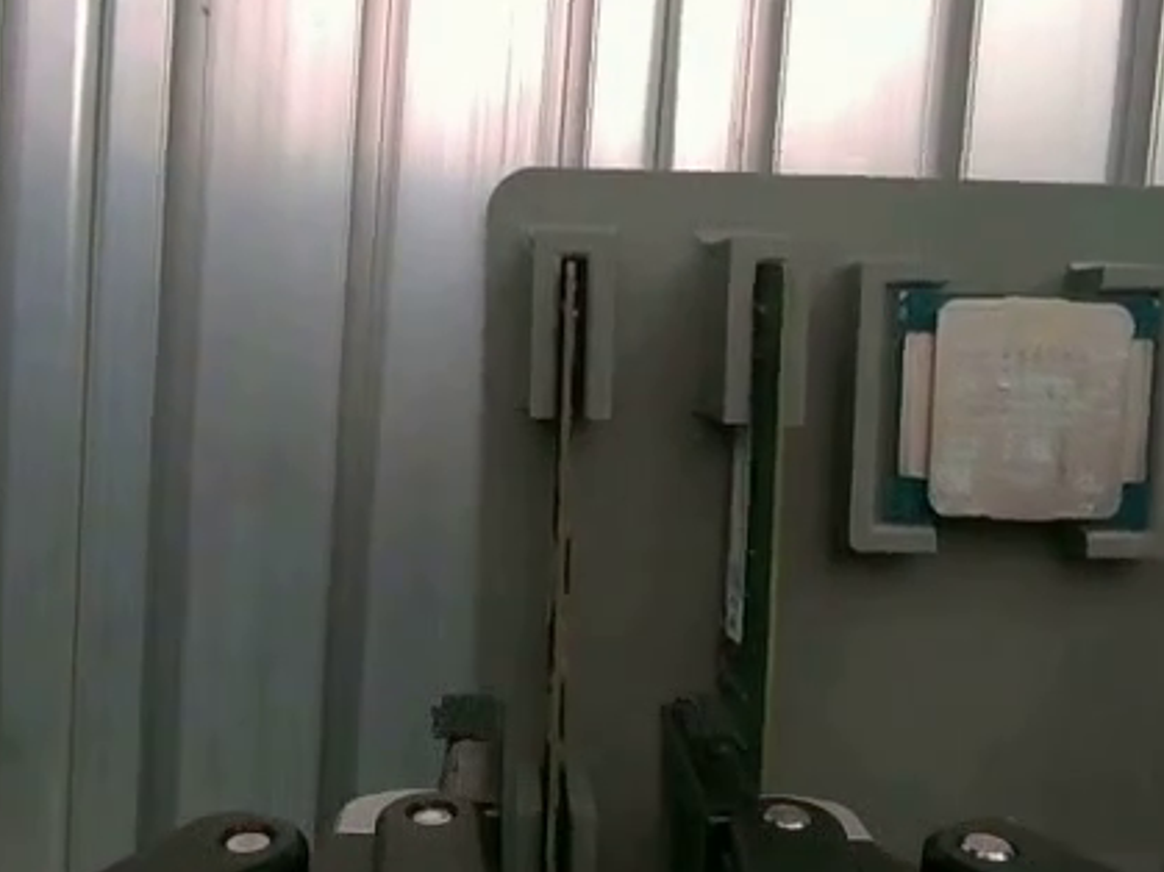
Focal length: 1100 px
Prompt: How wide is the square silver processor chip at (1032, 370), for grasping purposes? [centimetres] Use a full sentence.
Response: In reality, the square silver processor chip at (1032, 370) is 3.8 centimetres wide.

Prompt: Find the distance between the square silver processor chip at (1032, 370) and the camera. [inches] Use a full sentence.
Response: The square silver processor chip at (1032, 370) is at a depth of 8.3 inches.

